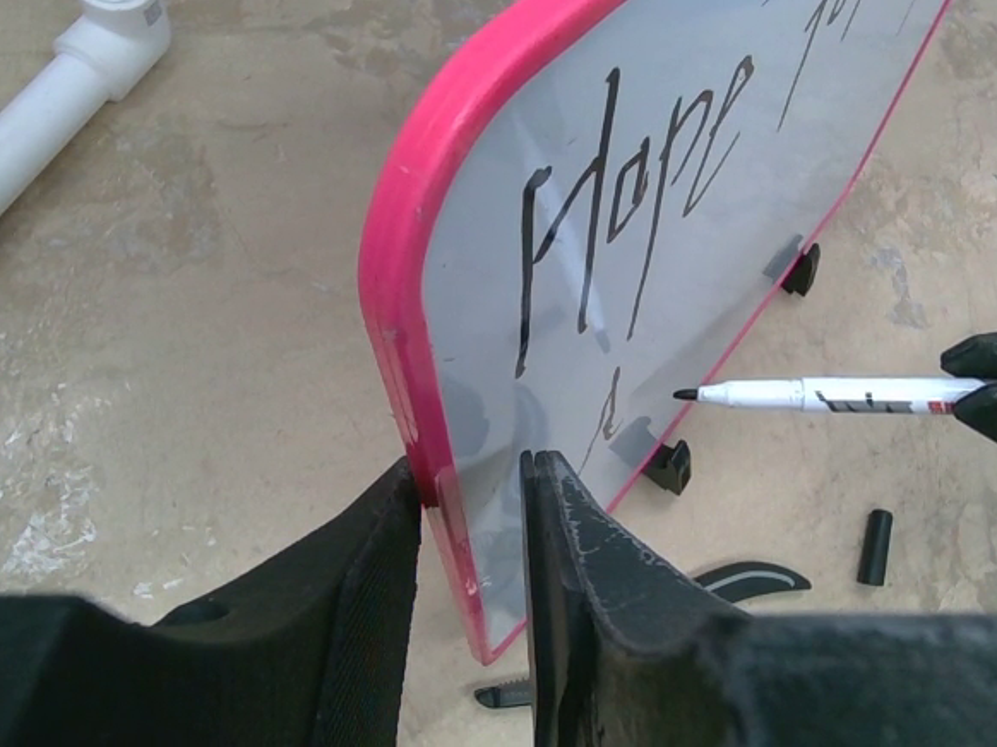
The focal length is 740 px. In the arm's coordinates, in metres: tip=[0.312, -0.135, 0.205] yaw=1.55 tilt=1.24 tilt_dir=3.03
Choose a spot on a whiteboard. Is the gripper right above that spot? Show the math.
Whiteboard: pixel (629, 155)
Going straight down, the gripper lands at: (482, 463)
Error right in the picture ≈ 0.012 m
Error up in the picture ≈ 0.041 m
Picture right, in the arm's axes = (cos(yaw), sin(yaw)) = (cos(1.55), sin(1.55)) = (0.021, 1.000)
Picture up, in the arm's axes = (-sin(yaw), cos(yaw)) = (-1.000, 0.021)
Move = error right × picture right + error up × picture up = 0.012 × (0.021, 1.000) + 0.041 × (-1.000, 0.021) = (-0.041, 0.013) m
Goal = tip + move = (0.312, -0.135) + (-0.041, 0.013) = (0.271, -0.122) m
Length of the move = √((-0.041)² + 0.013²) = 0.043 m
Lined up (within 0.02 m)? 0.043 ≥ 0.02, so no
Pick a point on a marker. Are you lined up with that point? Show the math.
Marker: pixel (912, 396)
Going straight down, the gripper lands at: (482, 463)
Error right in the picture ≈ 0.121 m
Error up in the picture ≈ 0.029 m
Picture right, in the arm's axes = (cos(yaw), sin(yaw)) = (cos(1.55), sin(1.55)) = (0.021, 1.000)
Picture up, in the arm's axes = (-sin(yaw), cos(yaw)) = (-1.000, 0.021)
Move = error right × picture right + error up × picture up = 0.121 × (0.021, 1.000) + 0.029 × (-1.000, 0.021) = (-0.026, 0.122) m
Goal = tip + move = (0.312, -0.135) + (-0.026, 0.122) = (0.286, -0.013) m
Length of the move = √((-0.026)² + 0.122²) = 0.125 m
Lined up (within 0.02 m)? 0.125 ≥ 0.02, so no
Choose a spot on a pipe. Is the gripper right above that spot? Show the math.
Pipe: pixel (108, 48)
Going straight down, the gripper lands at: (482, 463)
Error right in the picture ≈ -0.139 m
Error up in the picture ≈ 0.208 m
Picture right, in the arm's axes = (cos(yaw), sin(yaw)) = (cos(1.55), sin(1.55)) = (0.021, 1.000)
Picture up, in the arm's axes = (-sin(yaw), cos(yaw)) = (-1.000, 0.021)
Move = error right × picture right + error up × picture up = -0.139 × (0.021, 1.000) + 0.208 × (-1.000, 0.021) = (-0.211, -0.135) m
Goal = tip + move = (0.312, -0.135) + (-0.211, -0.135) = (0.101, -0.270) m
Length of the move = √((-0.211)² + (-0.135)²) = 0.250 m
Lined up (within 0.02 m)? 0.250 ≥ 0.02, so no
